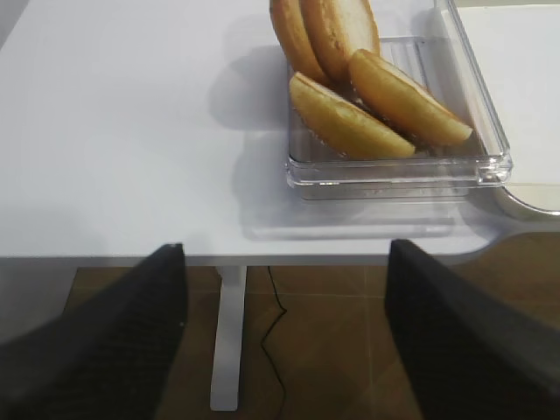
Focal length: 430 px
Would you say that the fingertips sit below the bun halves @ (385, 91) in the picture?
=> yes
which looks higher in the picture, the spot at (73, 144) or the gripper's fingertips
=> the spot at (73, 144)
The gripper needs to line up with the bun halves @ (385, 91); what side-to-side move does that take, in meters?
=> right 0.065 m
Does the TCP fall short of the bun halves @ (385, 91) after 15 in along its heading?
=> no
